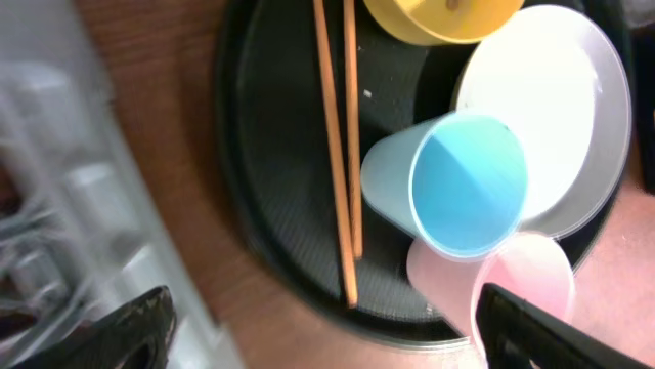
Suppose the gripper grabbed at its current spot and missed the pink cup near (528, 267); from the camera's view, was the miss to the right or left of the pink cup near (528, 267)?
left
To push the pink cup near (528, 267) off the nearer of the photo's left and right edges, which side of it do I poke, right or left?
left
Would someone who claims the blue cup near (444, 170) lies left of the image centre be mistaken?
yes
